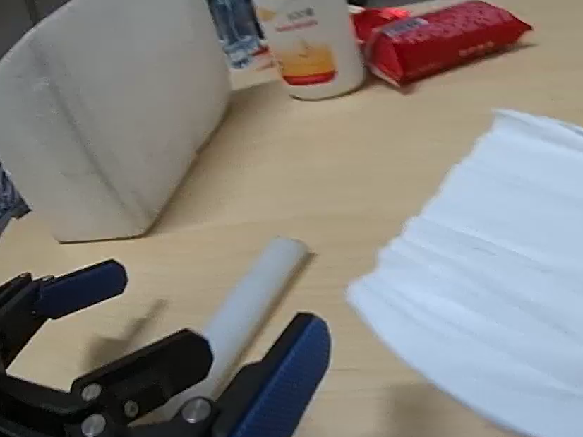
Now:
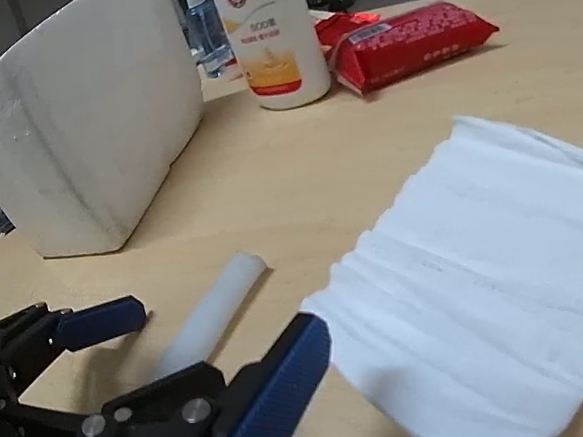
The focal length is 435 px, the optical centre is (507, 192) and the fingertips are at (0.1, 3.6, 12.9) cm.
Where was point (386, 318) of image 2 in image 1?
[438, 300]
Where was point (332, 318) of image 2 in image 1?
[382, 301]
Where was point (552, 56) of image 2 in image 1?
out of view
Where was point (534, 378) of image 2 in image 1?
out of view
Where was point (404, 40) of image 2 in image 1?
[441, 35]
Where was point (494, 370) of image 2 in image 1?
[551, 349]
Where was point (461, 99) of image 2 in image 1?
[497, 95]
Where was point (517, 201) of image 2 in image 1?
[562, 192]
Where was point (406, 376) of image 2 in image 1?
[464, 355]
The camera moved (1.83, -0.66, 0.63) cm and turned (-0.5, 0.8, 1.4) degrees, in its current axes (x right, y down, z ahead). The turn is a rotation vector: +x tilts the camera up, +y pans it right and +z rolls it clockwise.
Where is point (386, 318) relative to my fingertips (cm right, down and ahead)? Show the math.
Same point in image 1: (438, 300)
Lens distortion: too large to triangulate
Depth by eye ≈ 15.5 cm
Right of the camera ≈ -4.6 cm
Down from the camera ≈ 4.7 cm
From the fingertips = (right, down, depth) - fingertips = (-4.6, 4.7, 15.5) - (0.1, 3.6, 12.9) = (-4.7, 1.1, 2.6) cm
Is that point where the fingertips would close? no
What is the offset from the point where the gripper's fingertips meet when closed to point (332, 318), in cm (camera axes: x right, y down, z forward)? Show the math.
Same point in image 1: (382, 301)
Lens distortion: too large to triangulate
Depth by eye ≈ 15.5 cm
Right of the camera ≈ -6.9 cm
Down from the camera ≈ 4.9 cm
From the fingertips = (right, down, depth) - fingertips = (-6.9, 4.9, 15.5) - (0.1, 3.6, 12.9) = (-7.0, 1.3, 2.6) cm
Is that point where the fingertips would close? no
